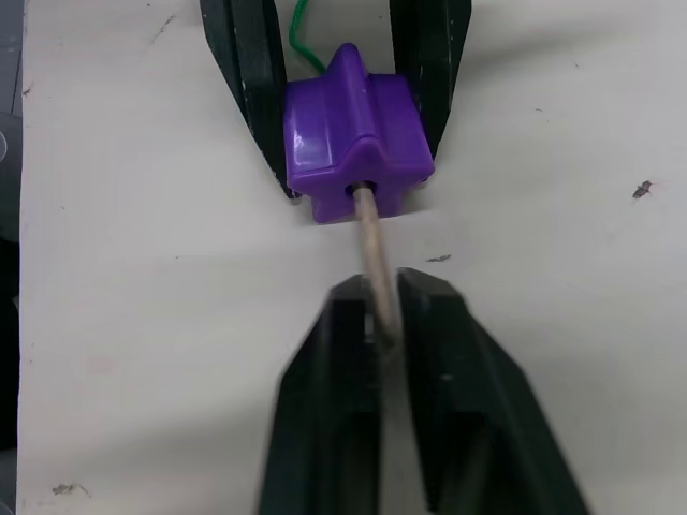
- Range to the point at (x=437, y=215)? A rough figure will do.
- About 11 centimeters
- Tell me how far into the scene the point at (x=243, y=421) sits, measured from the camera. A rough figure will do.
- About 9 centimeters
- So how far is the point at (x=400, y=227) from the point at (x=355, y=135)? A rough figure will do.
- About 3 centimeters
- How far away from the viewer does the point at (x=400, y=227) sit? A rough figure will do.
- About 11 centimeters
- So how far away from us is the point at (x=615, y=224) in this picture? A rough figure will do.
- About 11 centimeters
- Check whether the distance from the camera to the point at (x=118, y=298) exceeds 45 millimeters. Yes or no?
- Yes
